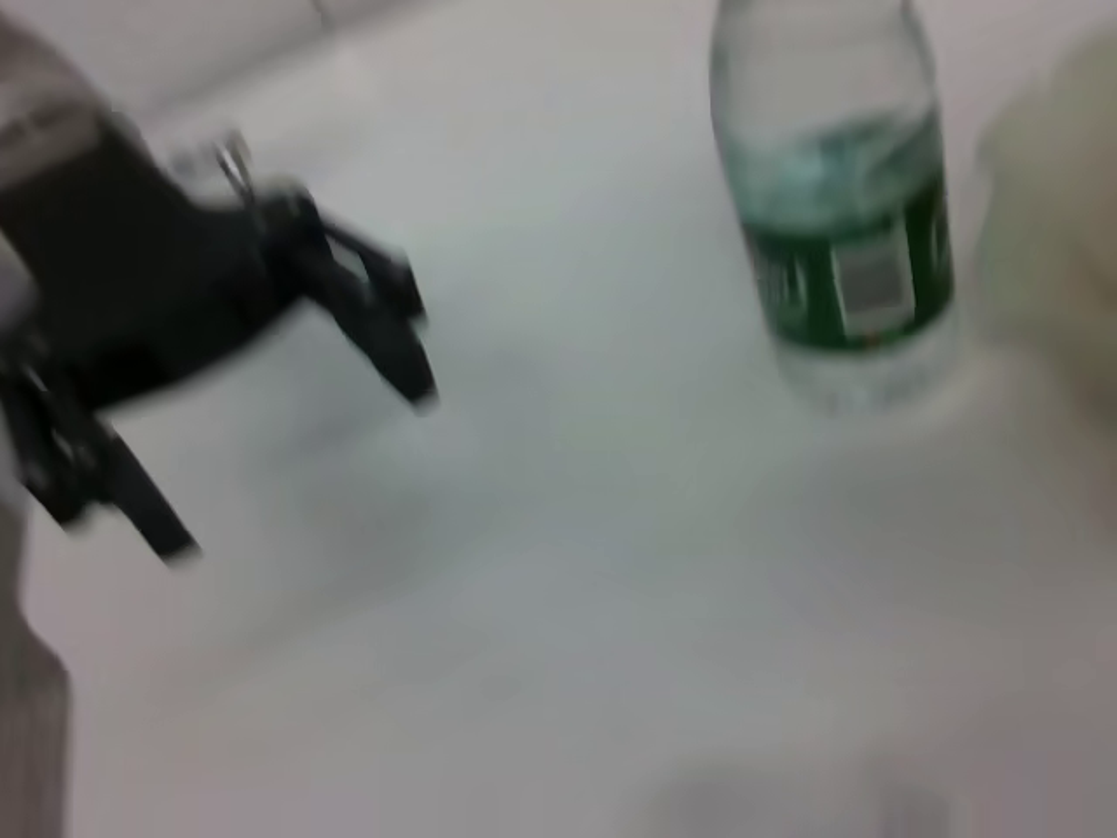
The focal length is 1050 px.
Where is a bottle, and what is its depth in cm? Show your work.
Position in the image: (828, 130)
Opposite edges: (739, 209), (944, 191)
Apparent span = √((944 − 739)² + (209 − 191)²) = 206 px
Physical span ≈ 5.5 cm
Distance from the camera = focal length × physical span ÷ apparent span = 1050 × 5.5 ÷ 206 = 28.0 cm
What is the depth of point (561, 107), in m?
0.545
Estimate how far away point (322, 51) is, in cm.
69.4
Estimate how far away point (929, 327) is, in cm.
32.0
